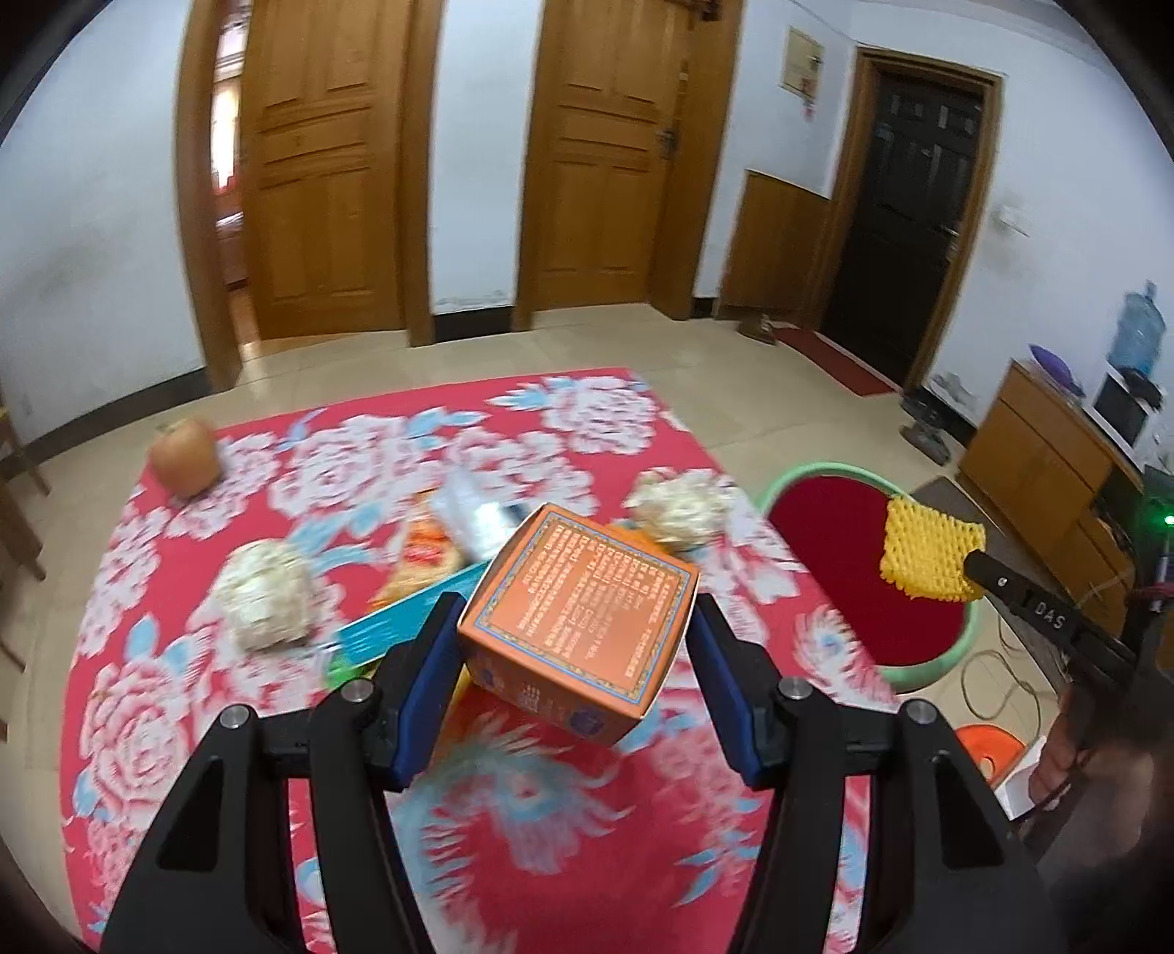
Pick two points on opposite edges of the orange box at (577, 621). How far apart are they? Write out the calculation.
True span ≈ 4.9 cm
Endpoints: (486, 573), (668, 669)
Span in pixels = √((668 − 486)² + (669 − 573)²) = 206 px
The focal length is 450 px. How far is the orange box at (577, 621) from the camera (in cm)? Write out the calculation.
Depth = focal length × true span ÷ span in pixels = 450 × 4.9 ÷ 206 = 10.7 cm
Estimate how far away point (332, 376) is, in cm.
149.2
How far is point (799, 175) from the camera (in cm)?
186.5
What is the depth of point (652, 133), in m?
1.70
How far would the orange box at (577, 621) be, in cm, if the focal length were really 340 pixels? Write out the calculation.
Depth = focal length × true span ÷ span in pixels = 340 × 4.9 ÷ 206 = 8.1 cm
